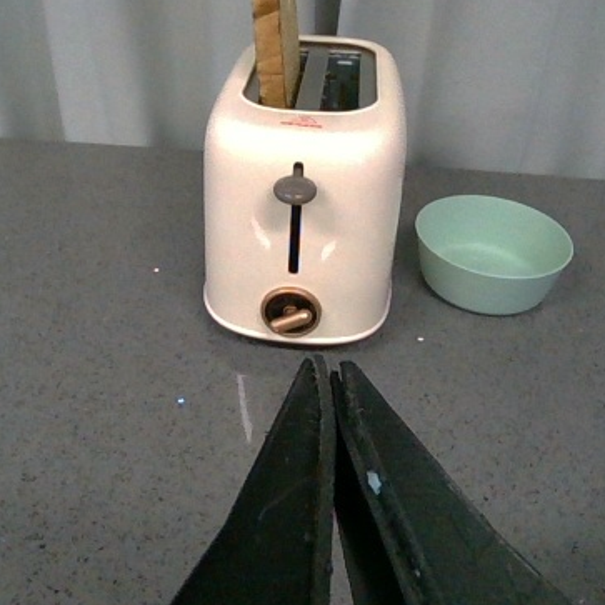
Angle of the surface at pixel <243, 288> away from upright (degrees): 0°
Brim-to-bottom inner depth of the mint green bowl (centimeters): 4.2 cm
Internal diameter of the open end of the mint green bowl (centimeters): 12.1 cm
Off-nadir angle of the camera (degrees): 54°
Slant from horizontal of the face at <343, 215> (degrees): 90°
